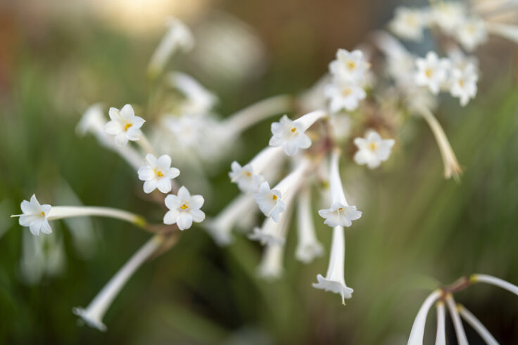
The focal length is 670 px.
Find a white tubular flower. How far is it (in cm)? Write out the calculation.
Location: (116, 286)
Endpoints: (85, 322), (159, 235)
Apparent span = √((159 − 85)² + (322 − 235)²) = 114 px
True span ≈ 4.4 cm
Depth = focal length × true span / apparent span = 670 × 4.4 / 114 = 25.9 cm
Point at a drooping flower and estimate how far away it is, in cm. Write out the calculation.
Location: (336, 268)
Endpoints: (338, 225), (342, 303)
Apparent span = √((342 − 338)² + (303 − 225)²) = 78 px
True span ≈ 2.7 cm
Depth = focal length × true span / apparent span = 670 × 2.7 / 78 = 23.2 cm
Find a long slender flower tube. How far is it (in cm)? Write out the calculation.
Location: (55, 213)
Endpoints: (11, 216), (145, 220)
Apparent span = √((145 − 11)² + (220 − 216)²) = 134 px
True span ≈ 4.6 cm
Depth = focal length × true span / apparent span = 670 × 4.6 / 134 = 23.0 cm
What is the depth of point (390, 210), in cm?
34.1
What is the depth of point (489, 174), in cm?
31.6
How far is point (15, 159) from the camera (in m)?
0.332
